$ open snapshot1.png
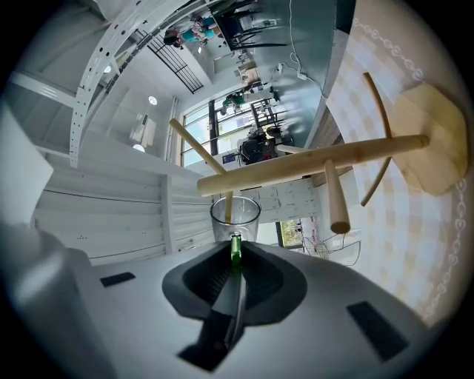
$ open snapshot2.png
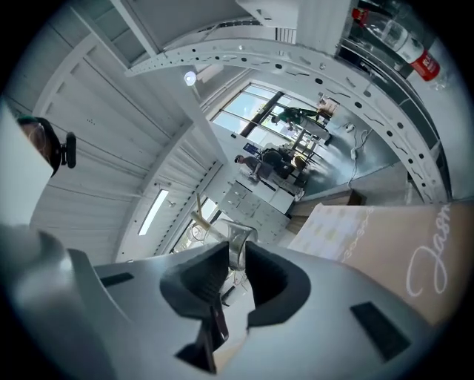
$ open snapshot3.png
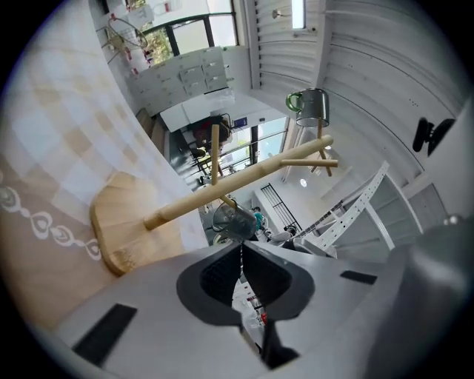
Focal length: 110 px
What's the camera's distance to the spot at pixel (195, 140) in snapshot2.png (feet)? 7.9
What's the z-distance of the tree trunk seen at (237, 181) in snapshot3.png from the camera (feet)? 0.4
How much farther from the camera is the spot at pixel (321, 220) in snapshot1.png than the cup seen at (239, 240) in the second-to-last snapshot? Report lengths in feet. 6.6
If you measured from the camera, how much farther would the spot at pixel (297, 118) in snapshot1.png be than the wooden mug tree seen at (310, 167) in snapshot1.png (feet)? 5.2
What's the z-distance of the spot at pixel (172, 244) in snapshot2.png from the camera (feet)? 11.5
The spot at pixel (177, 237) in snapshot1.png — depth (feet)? 6.4
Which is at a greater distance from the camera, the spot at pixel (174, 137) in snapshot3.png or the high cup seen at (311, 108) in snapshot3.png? spot at pixel (174, 137) in snapshot3.png
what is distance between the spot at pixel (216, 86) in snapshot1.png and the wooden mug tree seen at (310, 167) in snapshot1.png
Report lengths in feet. 22.2
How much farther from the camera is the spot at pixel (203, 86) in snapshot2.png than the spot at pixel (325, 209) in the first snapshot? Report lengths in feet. 6.1
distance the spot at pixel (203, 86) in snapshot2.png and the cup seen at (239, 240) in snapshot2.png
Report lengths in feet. 19.3
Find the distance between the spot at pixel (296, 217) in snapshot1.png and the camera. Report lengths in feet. 7.6
